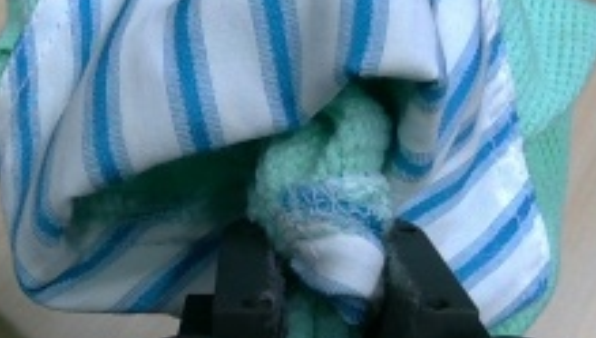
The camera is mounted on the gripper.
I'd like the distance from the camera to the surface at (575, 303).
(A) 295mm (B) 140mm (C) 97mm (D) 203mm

(A) 295mm

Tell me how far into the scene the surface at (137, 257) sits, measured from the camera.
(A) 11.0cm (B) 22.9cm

(A) 11.0cm

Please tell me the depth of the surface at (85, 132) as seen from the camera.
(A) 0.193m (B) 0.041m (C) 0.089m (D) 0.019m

(C) 0.089m

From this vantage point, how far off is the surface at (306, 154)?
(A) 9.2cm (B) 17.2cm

(A) 9.2cm

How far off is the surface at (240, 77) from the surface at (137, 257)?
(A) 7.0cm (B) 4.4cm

(B) 4.4cm

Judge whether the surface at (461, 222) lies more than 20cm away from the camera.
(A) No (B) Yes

(A) No

